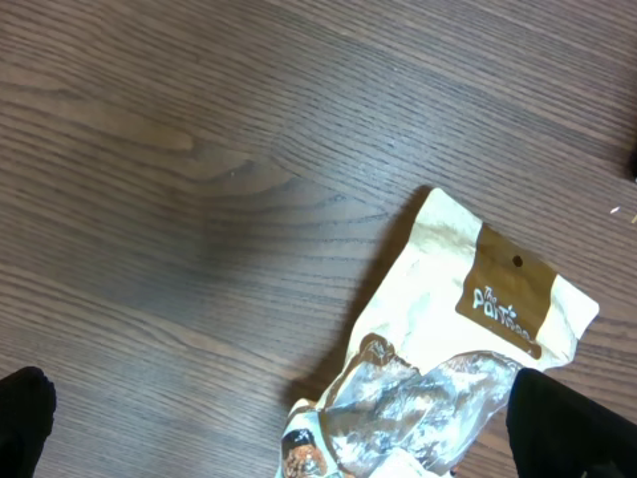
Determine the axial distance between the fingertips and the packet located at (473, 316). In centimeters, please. 14.7cm
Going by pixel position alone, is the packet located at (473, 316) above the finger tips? yes
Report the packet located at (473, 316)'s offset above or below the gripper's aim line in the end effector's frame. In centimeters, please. 8.7cm down
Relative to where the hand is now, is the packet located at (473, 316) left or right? right
